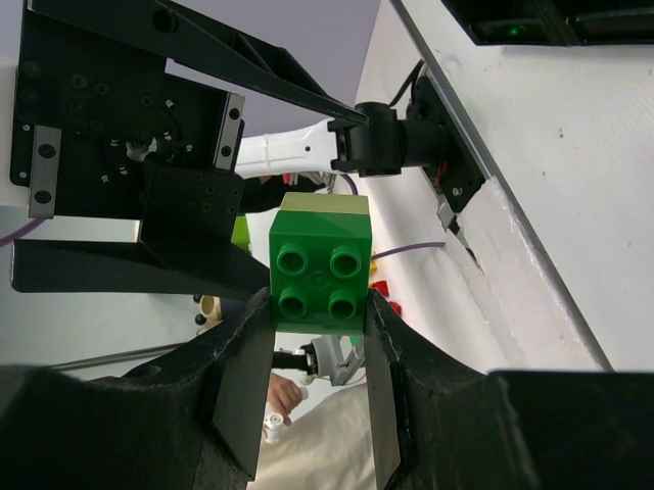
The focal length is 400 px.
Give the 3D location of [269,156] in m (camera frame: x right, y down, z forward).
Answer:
(-0.084, -0.110, 0.511)

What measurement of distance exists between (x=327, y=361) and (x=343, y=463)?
0.274 m

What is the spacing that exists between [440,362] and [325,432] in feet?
3.908

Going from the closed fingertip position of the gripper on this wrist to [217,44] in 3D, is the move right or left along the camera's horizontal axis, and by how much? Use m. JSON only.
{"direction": "left", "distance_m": 0.038}

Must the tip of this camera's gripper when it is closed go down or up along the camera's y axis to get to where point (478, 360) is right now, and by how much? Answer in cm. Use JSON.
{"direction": "down", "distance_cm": 14.0}

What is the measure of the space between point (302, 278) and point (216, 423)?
0.065 m

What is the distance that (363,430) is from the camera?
116.1 centimetres

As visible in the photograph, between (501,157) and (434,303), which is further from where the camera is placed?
(434,303)

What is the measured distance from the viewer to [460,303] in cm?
56.2

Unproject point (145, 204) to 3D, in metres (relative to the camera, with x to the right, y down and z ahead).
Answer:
(-0.093, -0.019, 0.196)

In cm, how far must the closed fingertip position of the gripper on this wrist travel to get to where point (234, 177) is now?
9.6

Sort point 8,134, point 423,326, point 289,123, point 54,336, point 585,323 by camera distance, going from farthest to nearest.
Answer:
1. point 54,336
2. point 289,123
3. point 423,326
4. point 585,323
5. point 8,134

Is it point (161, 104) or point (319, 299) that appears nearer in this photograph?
point (319, 299)

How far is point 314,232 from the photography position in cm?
13.0

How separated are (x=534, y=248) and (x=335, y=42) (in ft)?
1.677

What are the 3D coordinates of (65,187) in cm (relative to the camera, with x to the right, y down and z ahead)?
(-12.1, -2.5, 17.9)

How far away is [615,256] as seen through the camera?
321 millimetres

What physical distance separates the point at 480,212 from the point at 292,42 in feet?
1.469

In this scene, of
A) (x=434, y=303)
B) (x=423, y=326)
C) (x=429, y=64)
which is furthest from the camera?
(x=423, y=326)

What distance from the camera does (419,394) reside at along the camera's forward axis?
0.046 m

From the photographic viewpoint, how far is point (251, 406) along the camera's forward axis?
10.2 cm

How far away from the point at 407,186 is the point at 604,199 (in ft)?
1.220

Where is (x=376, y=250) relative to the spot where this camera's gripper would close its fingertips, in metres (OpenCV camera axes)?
(0.094, -0.003, 0.705)

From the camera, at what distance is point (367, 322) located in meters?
0.124

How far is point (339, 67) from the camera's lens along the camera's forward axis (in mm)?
754

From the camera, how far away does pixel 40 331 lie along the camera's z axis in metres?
2.561

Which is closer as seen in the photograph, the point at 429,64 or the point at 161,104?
the point at 161,104
